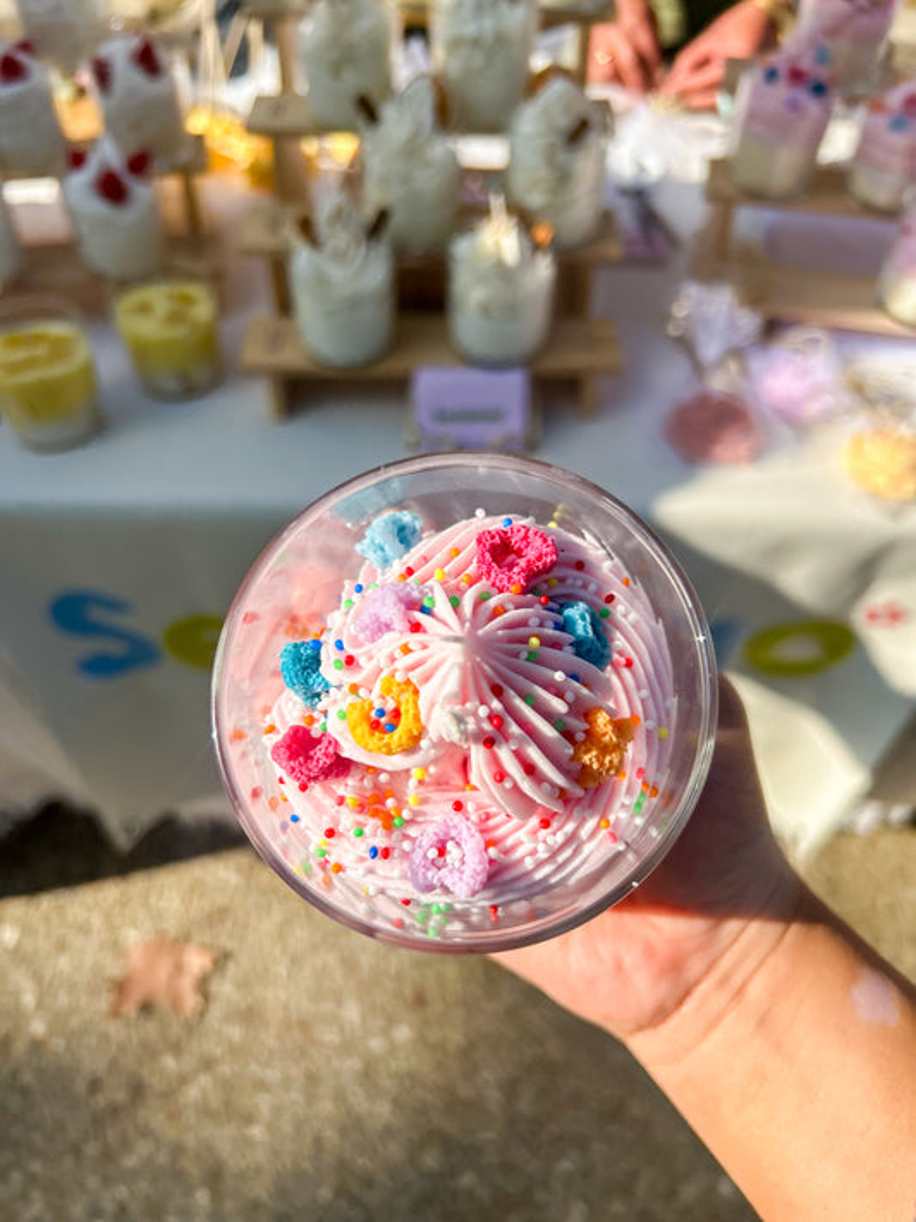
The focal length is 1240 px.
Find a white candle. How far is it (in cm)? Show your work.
Position in the image: (342, 287)
Opposite edges: (337, 193), (351, 368)
Size in pixels = √((351 − 337)² + (368 − 193)²) = 176 px
True size ≈ 13.3 cm
Distance from the camera = focal length × true size / size in pixels = 1240 × 13.3 / 176 = 93.7 cm
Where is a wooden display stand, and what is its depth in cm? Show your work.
Position in the image: (427, 348)
Opposite edges: (241, 358), (619, 358)
Size in pixels = 619 − 241 = 378 px
True size ≈ 30.4 cm
Distance from the camera = focal length × true size / size in pixels = 1240 × 30.4 / 378 = 99.7 cm
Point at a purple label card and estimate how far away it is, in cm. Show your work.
Position in the image: (471, 409)
Opposite edges: (413, 408), (530, 411)
Size in pixels = √((530 − 413)² + (411 − 408)²) = 117 px
True size ≈ 9.2 cm
Distance from the camera = focal length × true size / size in pixels = 1240 × 9.2 / 117 = 97.5 cm
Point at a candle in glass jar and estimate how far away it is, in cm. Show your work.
Position in the image: (559, 160)
Opposite edges: (552, 74), (567, 246)
Size in pixels = √((567 − 552)² + (246 − 74)²) = 173 px
True size ≈ 13.3 cm
Distance from the camera = focal length × true size / size in pixels = 1240 × 13.3 / 173 = 95.3 cm
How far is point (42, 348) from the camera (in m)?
0.975
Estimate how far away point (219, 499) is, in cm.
95.0
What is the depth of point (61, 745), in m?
1.144
